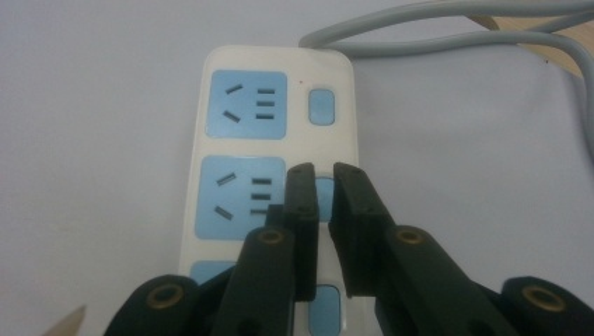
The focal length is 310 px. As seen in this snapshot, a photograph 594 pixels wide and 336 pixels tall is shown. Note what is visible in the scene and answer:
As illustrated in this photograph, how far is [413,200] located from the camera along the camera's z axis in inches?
6.12

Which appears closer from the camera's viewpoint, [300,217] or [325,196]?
[300,217]

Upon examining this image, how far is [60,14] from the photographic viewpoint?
0.587 ft

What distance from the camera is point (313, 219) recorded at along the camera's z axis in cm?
7.2

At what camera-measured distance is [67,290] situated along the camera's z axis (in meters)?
0.135

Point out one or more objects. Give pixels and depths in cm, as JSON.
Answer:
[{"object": "white counter", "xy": [90, 140], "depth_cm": 15.6}, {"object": "power strip", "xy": [271, 160], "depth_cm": 12.7}]

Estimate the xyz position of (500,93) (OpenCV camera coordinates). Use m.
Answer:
(0.121, -0.044, 0.178)

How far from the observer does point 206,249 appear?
11.5cm

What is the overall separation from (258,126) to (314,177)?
50mm

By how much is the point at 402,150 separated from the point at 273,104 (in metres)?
0.075

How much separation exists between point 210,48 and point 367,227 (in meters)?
0.150

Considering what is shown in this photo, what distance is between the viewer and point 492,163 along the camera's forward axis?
16.4 cm

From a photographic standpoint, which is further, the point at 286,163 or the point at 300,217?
the point at 286,163

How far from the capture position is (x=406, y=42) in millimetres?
180

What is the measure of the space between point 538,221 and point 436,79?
94 mm

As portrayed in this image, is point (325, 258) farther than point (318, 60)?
No

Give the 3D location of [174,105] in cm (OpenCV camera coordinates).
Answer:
(-6.6, -3.4, 16.5)

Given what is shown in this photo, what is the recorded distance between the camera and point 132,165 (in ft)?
0.503
